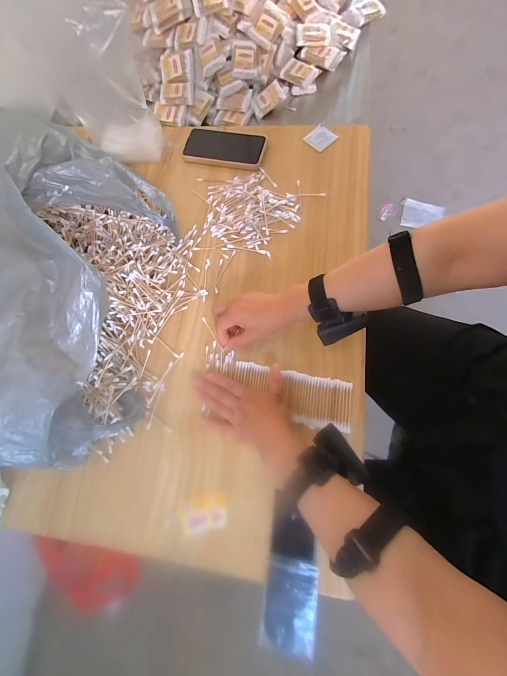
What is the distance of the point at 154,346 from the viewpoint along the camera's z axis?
0.449 m

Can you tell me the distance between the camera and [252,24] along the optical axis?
603mm

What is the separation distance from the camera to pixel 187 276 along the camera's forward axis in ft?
1.572

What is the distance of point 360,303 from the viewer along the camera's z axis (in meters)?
0.327

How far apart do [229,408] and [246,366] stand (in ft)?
0.234

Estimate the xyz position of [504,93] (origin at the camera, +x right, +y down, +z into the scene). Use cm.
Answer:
(110.2, -107.2, 118.4)

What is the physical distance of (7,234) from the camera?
1.279 feet

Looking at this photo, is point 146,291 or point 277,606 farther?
point 146,291

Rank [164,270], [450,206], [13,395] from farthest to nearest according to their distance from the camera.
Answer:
[450,206], [164,270], [13,395]

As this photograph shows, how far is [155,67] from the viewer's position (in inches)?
25.43

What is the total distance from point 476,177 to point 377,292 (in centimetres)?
125.5

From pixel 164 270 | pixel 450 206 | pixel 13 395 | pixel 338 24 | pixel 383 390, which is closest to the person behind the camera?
pixel 13 395

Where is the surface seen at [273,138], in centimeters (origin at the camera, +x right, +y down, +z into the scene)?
(4.1, -40.7, 55.0)

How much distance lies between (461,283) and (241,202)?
1.284 feet

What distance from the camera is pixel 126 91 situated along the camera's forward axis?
449mm

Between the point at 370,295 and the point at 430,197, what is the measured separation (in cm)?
112.1

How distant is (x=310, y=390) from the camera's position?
409mm

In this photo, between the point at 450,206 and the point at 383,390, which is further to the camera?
the point at 450,206

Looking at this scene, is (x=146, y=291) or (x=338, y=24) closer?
(x=146, y=291)

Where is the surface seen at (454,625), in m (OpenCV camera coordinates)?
(0.130, 0.186, 0.175)

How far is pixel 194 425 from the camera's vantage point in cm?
41.7

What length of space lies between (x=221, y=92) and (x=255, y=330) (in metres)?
0.607

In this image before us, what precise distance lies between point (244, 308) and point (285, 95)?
0.593 metres
